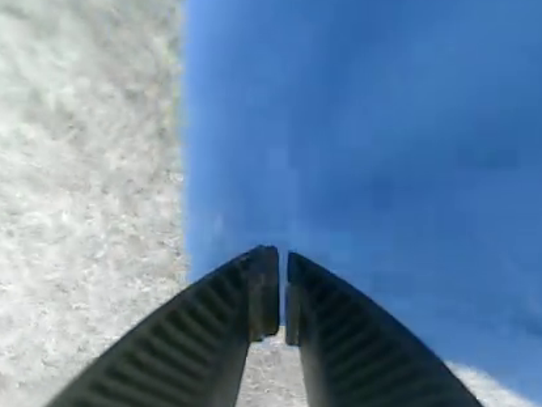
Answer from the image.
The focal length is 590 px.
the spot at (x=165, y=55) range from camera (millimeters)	141
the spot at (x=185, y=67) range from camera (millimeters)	140
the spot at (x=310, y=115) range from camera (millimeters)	135
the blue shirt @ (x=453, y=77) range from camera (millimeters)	123
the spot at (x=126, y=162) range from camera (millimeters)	169
